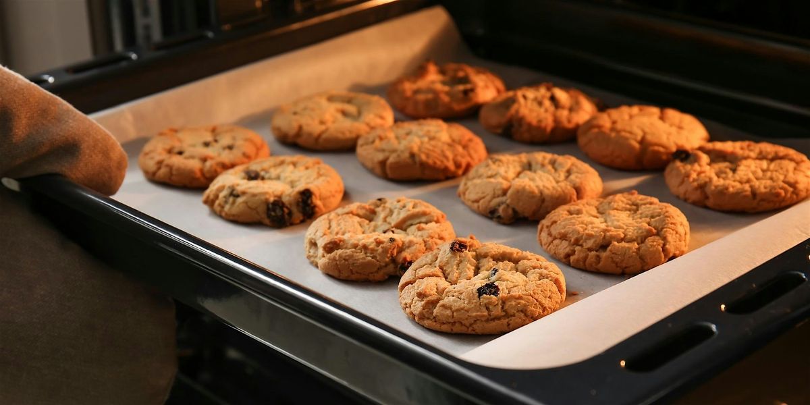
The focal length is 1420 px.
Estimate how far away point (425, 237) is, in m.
0.785
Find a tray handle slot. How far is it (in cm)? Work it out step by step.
Location: (669, 347)
Endpoints: (626, 368), (716, 327)
Apparent size = √((716 − 626)² + (368 − 327)²) = 99 px
True size ≈ 4.3 cm
Depth = focal length × true size ÷ apparent size = 1420 × 4.3 ÷ 99 = 61.7 cm
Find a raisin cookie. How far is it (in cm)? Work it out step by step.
Location: (480, 288)
Endpoints: (399, 290), (564, 285)
Apparent size = √((564 − 399)² + (290 − 285)²) = 165 px
True size ≈ 8.3 cm
Depth = focal length × true size ÷ apparent size = 1420 × 8.3 ÷ 165 = 71.4 cm
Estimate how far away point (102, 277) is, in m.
0.759
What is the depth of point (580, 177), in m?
0.857
